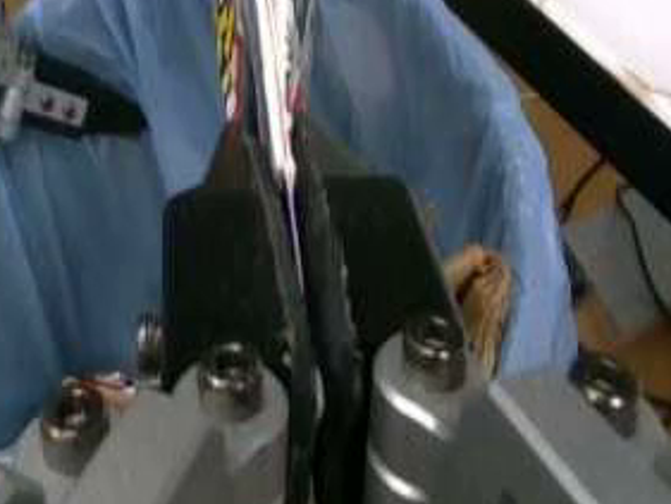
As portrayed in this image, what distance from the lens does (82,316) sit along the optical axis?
32.7 cm

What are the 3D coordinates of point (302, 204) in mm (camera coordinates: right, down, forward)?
(-5, -6, 117)

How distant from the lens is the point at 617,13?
0.964 ft

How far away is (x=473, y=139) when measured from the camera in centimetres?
23.8

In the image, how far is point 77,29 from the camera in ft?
0.905

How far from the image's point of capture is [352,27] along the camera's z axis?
265mm

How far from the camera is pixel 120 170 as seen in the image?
12.23 inches

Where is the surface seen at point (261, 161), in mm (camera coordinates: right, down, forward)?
(-12, -11, 123)

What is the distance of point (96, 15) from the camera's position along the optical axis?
0.909 ft

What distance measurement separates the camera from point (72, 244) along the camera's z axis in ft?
1.021

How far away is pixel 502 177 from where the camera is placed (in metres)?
0.225

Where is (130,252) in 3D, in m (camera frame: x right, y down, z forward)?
(-0.090, 0.000, 0.330)
